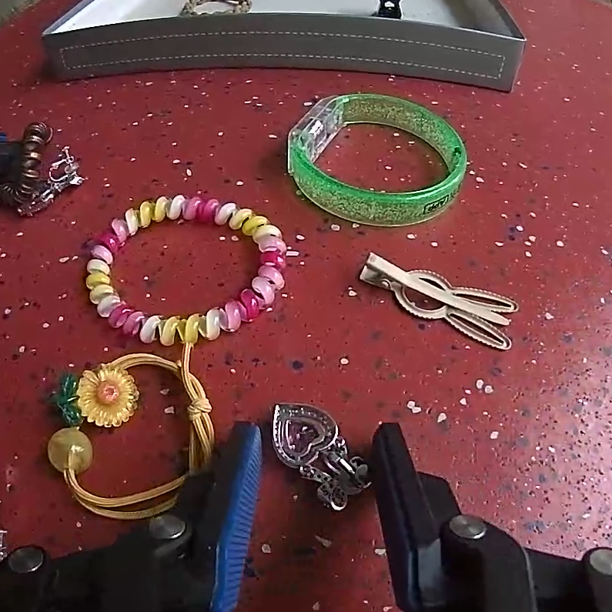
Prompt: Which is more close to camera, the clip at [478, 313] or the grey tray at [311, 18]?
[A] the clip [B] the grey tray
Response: A

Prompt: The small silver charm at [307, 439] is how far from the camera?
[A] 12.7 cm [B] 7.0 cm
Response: A

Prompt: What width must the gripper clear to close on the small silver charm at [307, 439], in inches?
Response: 0.6 in.

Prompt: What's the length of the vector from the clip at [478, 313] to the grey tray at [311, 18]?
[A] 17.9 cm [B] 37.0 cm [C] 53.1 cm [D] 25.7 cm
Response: A

